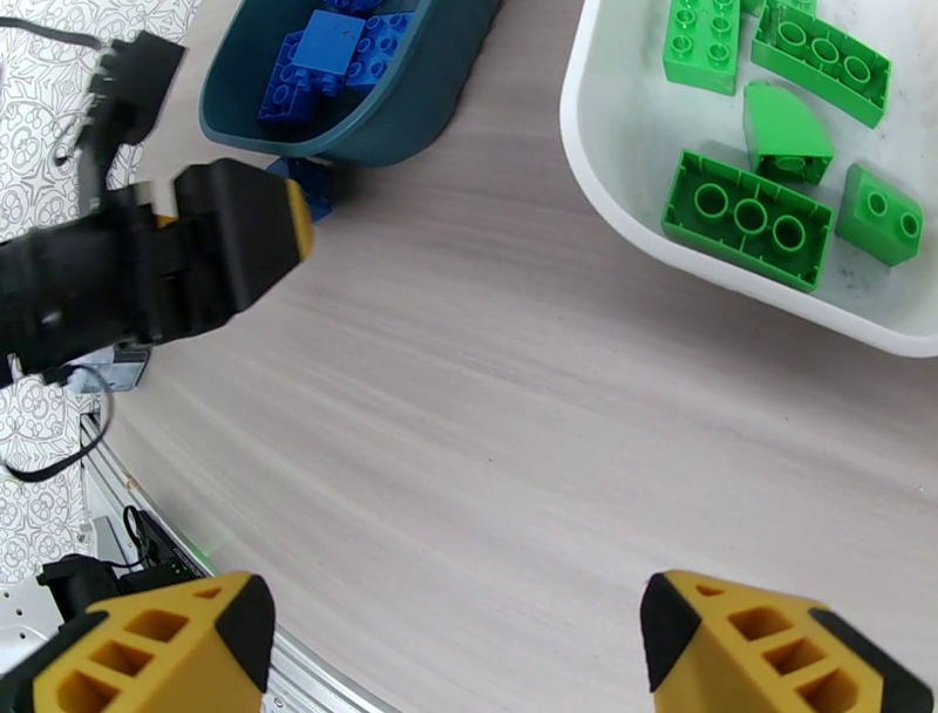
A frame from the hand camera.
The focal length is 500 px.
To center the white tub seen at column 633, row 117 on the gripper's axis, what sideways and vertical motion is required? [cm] Right 6.8 centimeters / up 9.3 centimeters
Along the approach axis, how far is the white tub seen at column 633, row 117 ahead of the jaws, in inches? 5.9 inches
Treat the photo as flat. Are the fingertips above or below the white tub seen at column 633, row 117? Below
